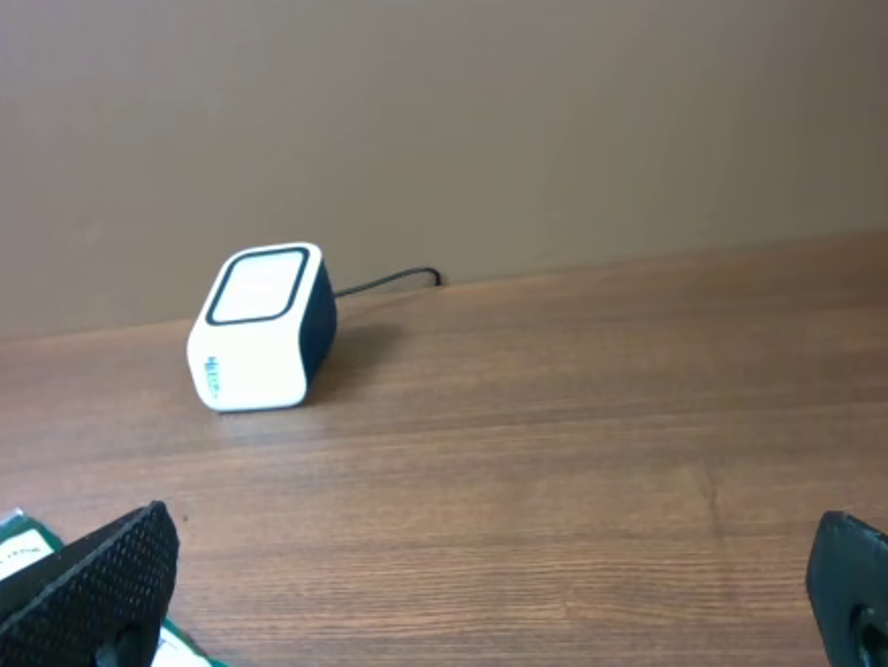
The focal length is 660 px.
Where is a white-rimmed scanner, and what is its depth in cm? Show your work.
Location: (262, 333)
Edge pixels: (191, 333), (335, 321)
Span in pixels = √((335 - 191)² + (333 - 321)²) = 144 px
Actual span ≈ 10.7 cm
Depth = focal length · actual span / span in pixels = 660 · 10.7 / 144 = 49.0 cm
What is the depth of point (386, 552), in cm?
34.4
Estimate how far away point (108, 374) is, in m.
0.599
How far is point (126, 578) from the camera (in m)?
0.082
